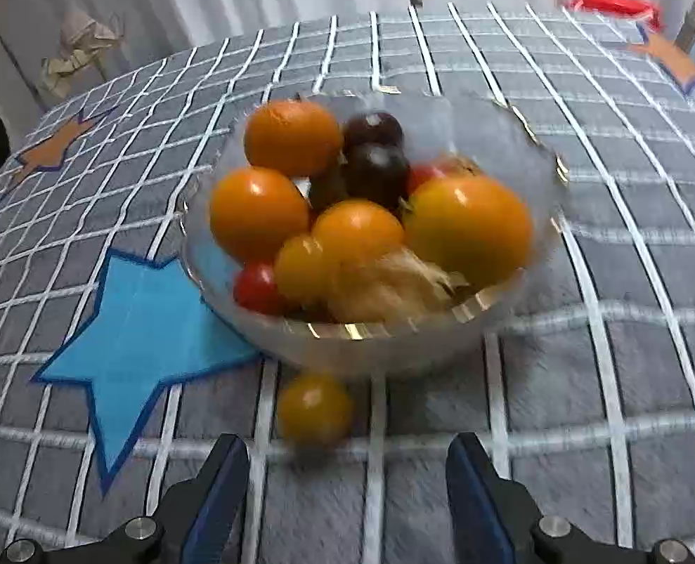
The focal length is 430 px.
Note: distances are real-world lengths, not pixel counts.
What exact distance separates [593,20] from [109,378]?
0.493 meters

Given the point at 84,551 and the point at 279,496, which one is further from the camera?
the point at 279,496

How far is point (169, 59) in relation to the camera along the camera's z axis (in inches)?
16.54

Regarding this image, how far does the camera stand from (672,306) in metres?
0.134

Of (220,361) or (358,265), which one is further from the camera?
(220,361)

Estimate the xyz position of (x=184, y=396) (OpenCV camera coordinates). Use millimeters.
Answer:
(-61, 42, 150)

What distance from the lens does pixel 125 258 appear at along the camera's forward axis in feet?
0.691

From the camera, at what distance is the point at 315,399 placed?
0.119 meters

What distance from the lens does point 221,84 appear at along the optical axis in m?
0.331

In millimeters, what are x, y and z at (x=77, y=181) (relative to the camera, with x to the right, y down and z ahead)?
(-212, -86, 289)

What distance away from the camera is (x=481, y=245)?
10.8 centimetres

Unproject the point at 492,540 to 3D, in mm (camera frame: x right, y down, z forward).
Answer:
(29, 50, 71)

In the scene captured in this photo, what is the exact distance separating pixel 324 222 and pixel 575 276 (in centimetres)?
9.6

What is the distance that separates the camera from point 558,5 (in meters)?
1.107

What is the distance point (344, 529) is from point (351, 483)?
0.014 metres

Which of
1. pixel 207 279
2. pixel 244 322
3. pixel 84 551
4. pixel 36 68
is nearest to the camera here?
pixel 84 551

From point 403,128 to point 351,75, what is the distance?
154 mm

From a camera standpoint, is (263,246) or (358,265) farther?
(263,246)

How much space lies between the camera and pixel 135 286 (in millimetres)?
194

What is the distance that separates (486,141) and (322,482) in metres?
0.131

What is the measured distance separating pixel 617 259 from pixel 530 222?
0.230 feet

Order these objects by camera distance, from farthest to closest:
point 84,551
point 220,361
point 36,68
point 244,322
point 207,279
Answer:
point 36,68
point 220,361
point 207,279
point 244,322
point 84,551

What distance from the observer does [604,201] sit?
17.3 cm
